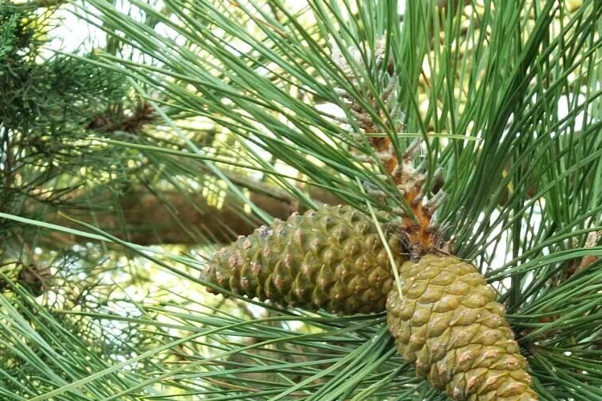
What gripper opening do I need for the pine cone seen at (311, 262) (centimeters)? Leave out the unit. 4.2
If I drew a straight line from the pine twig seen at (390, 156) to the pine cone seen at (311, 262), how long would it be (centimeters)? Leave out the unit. 6.1
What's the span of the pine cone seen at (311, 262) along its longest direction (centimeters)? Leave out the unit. 8.8
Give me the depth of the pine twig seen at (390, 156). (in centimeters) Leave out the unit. 71.0
